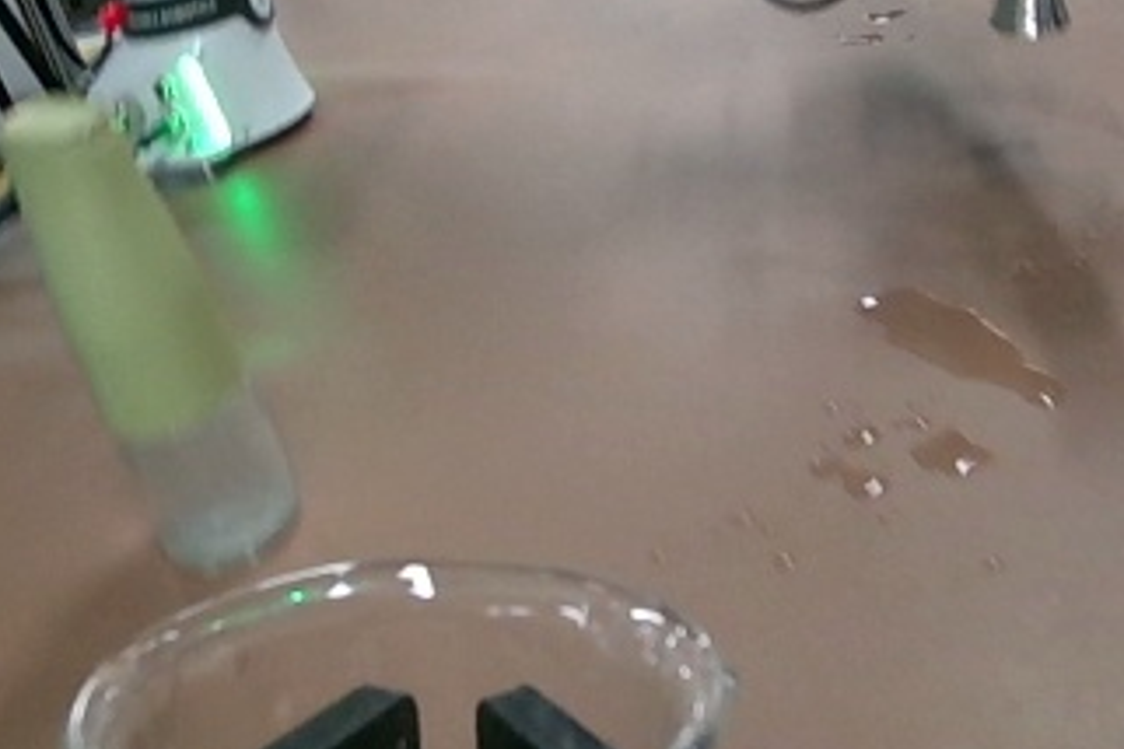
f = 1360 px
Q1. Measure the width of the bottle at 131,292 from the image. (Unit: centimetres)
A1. 6.5 centimetres.

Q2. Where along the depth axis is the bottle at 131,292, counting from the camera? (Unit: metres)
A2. 0.598 metres.

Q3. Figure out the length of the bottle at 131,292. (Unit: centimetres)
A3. 24.4 centimetres.

